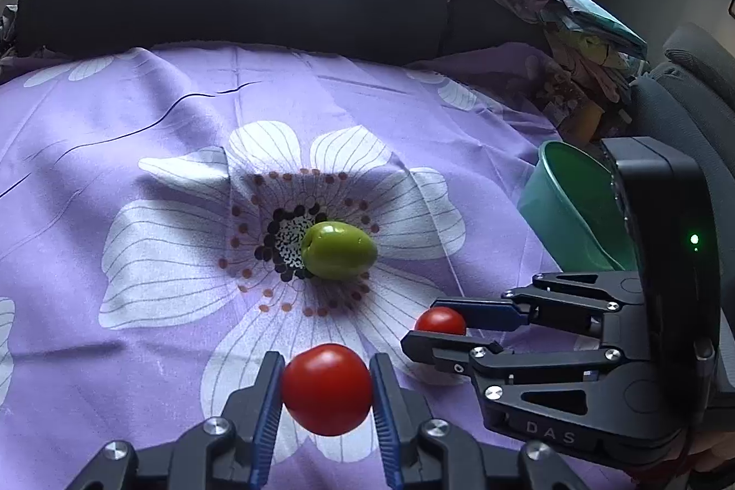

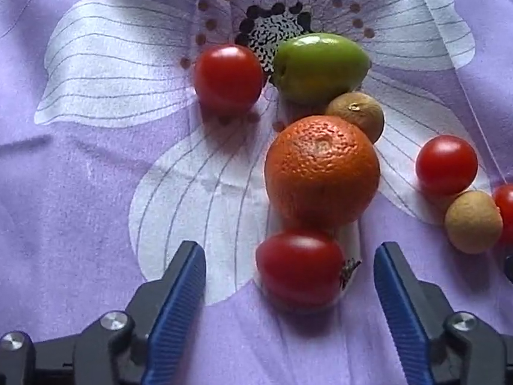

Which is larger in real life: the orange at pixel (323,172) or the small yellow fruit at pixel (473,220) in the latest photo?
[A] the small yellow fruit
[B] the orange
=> B
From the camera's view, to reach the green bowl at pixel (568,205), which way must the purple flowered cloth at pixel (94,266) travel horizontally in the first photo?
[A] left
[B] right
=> B
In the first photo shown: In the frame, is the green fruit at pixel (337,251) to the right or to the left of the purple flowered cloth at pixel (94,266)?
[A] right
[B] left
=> A
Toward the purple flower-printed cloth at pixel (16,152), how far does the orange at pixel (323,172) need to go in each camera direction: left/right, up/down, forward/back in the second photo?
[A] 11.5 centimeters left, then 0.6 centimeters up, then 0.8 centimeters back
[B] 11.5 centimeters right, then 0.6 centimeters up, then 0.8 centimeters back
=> A
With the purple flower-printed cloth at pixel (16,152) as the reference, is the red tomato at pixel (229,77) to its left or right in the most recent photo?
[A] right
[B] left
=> A
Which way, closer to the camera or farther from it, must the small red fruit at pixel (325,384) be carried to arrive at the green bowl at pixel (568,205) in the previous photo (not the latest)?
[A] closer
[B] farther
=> B
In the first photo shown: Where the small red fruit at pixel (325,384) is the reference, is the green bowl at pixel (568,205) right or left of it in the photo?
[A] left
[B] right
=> B
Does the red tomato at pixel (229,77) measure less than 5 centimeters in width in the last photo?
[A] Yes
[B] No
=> A
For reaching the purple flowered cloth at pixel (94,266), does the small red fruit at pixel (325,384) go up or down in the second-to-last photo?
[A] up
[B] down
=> A
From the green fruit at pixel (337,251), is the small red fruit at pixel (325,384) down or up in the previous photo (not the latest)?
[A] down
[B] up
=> A
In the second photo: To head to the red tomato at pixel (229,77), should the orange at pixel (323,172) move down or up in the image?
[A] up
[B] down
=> A
